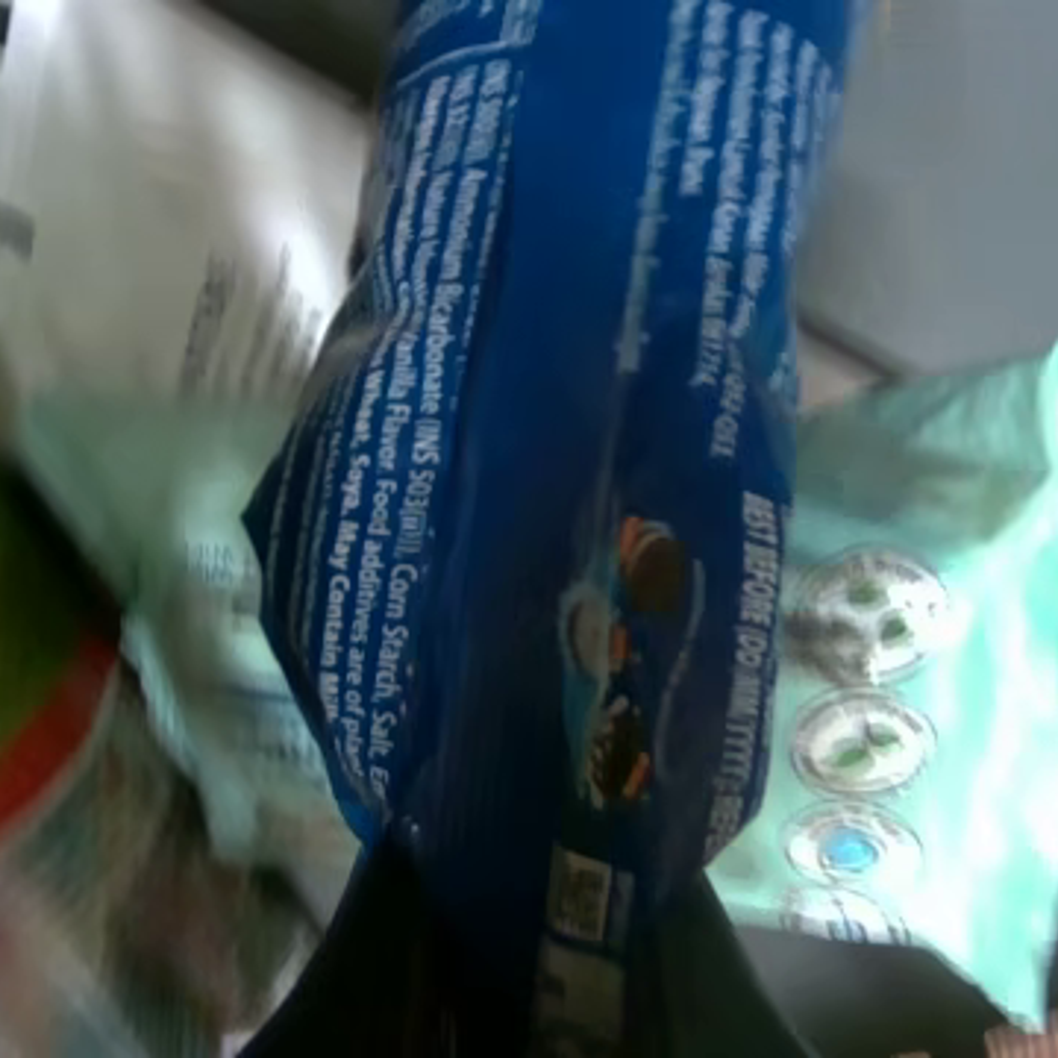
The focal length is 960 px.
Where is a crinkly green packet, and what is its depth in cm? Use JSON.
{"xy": [968, 527], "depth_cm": 10.2}
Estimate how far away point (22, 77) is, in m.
0.133
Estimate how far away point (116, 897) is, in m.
0.126
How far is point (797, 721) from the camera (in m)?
0.109
